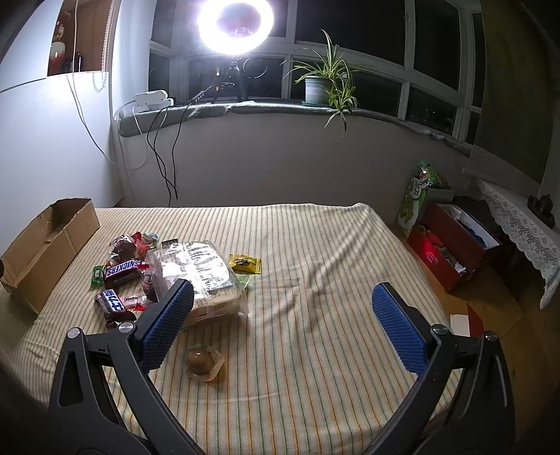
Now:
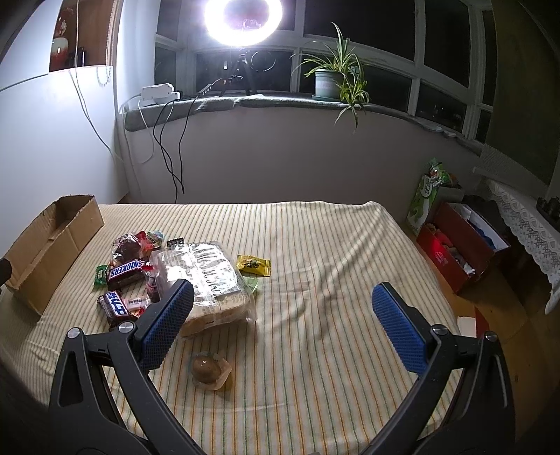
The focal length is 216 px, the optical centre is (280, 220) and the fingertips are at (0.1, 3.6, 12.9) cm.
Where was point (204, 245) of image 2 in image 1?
[198, 244]
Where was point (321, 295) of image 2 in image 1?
[310, 291]
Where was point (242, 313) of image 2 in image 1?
[234, 307]
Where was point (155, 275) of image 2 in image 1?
[151, 273]
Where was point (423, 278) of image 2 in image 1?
[411, 276]
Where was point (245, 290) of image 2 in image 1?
[237, 285]
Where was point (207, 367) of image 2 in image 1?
[200, 358]
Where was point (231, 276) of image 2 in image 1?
[224, 272]
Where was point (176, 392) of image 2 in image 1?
[171, 384]
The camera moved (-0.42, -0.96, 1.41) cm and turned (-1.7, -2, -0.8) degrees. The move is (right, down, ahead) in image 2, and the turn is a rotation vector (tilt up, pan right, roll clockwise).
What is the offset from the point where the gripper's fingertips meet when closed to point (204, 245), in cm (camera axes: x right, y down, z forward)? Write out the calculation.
Same point in image 1: (198, 244)
Lens distortion: small
With the camera's turn undone = (198, 244) rotated by (1.7, 2, 0.8) degrees = (206, 236)
Parallax in y = 236 - 245 = -9 px, too small to triangulate
Depth by eye: about 25.0 cm
Right of the camera: about -9.2 cm
Down from the camera: about 3.1 cm
From the fingertips = (right, down, depth) - fingertips = (-9.2, 3.1, 25.0) - (0.1, 3.6, 12.9) = (-9.3, -0.5, 12.1) cm
Between the fingers? no
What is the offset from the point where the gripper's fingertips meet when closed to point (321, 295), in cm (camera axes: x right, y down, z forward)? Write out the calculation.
Same point in image 1: (310, 291)
Lens distortion: too large to triangulate
Depth by eye: about 24.7 cm
Right of the camera: about 5.0 cm
Down from the camera: about 9.1 cm
From the fingertips = (right, down, depth) - fingertips = (5.0, 9.1, 24.7) - (0.1, 3.6, 12.9) = (4.9, 5.5, 11.8) cm
Between the fingers? no
